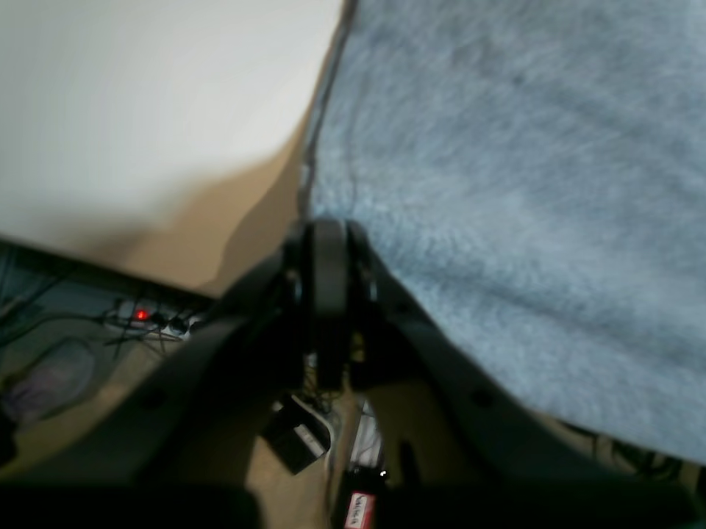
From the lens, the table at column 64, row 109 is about 154 mm away.
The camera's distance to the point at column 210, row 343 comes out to 73 mm.
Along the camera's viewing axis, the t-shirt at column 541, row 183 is 198 mm out.
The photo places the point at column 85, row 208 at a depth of 154 mm.
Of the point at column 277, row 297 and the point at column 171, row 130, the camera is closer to the point at column 277, row 297.
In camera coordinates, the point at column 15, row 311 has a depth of 751 mm.
